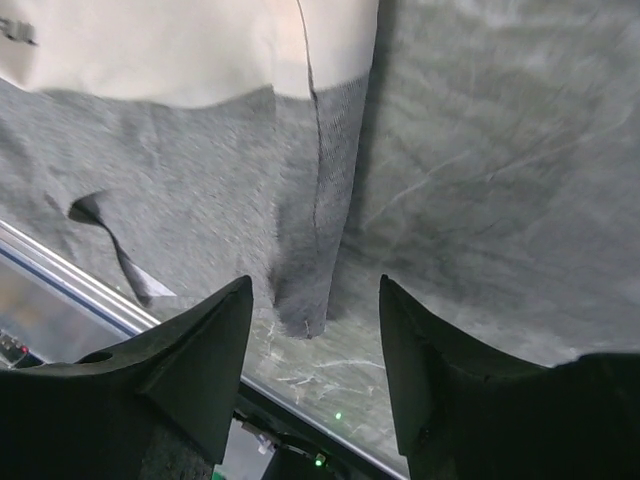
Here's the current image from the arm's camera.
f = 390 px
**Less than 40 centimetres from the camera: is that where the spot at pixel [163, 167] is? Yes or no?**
yes

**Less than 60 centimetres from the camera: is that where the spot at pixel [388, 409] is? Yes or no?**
yes

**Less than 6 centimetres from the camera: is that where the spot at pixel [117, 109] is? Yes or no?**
no

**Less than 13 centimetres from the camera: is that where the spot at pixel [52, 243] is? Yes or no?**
no

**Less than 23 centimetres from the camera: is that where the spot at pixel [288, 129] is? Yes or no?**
yes

